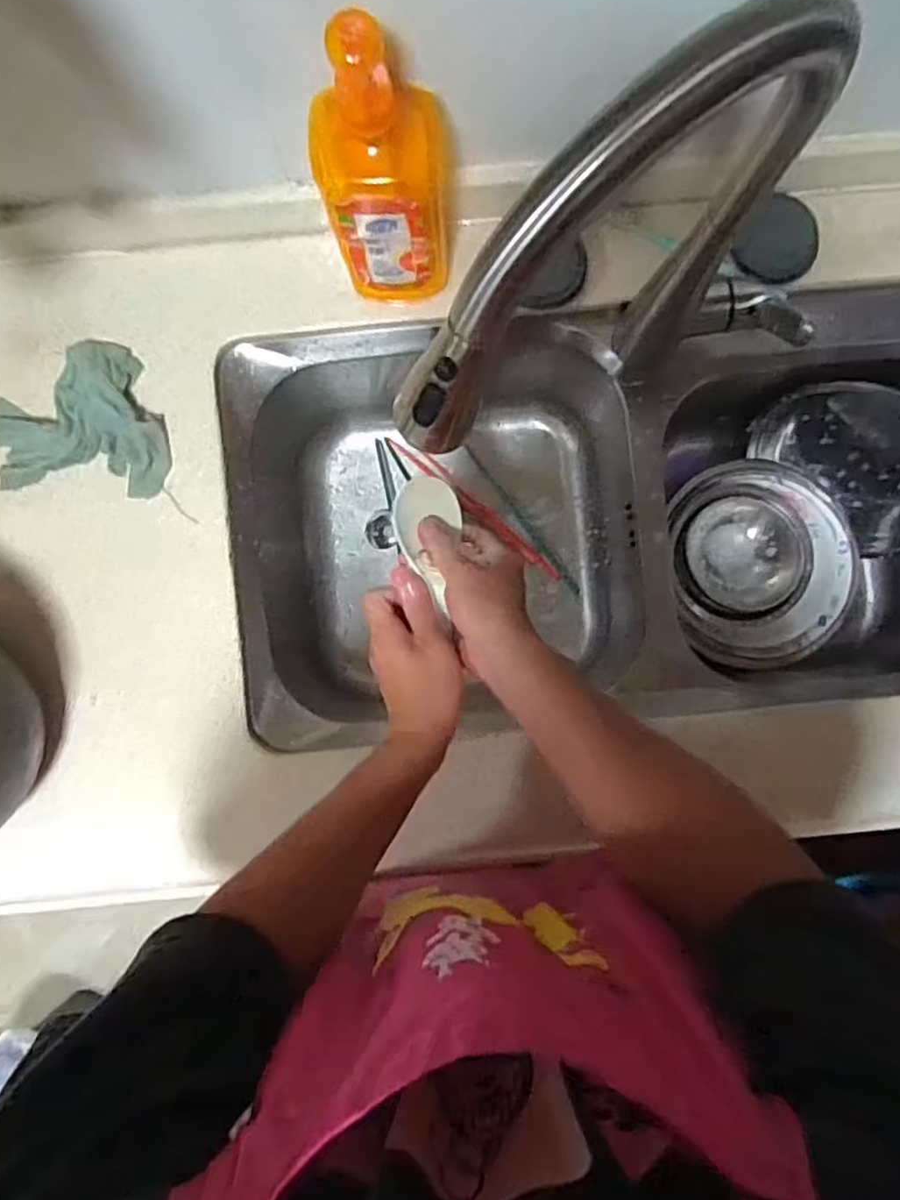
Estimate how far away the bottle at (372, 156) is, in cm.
50.2
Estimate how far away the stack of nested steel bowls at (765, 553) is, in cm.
75.6
